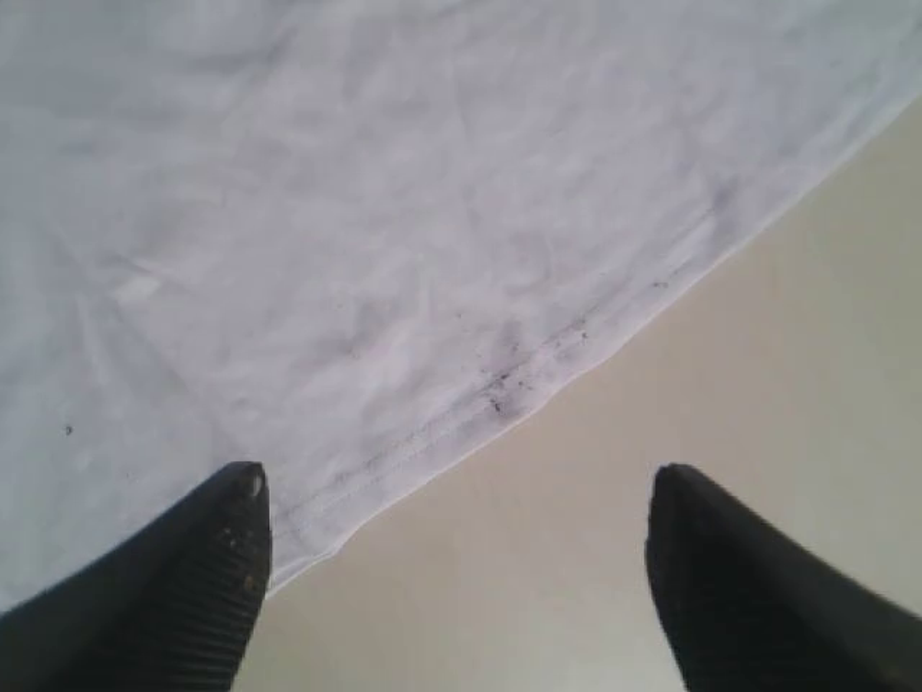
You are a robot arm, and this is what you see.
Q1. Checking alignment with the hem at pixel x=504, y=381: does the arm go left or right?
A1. Right

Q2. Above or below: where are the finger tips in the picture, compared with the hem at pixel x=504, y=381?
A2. Below

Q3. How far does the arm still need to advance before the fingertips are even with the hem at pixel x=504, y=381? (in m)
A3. 0.164 meters

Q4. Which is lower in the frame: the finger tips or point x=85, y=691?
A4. Point x=85, y=691

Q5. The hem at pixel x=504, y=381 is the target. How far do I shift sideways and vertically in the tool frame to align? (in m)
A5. Right: 0.022 meters; down: 0.055 meters

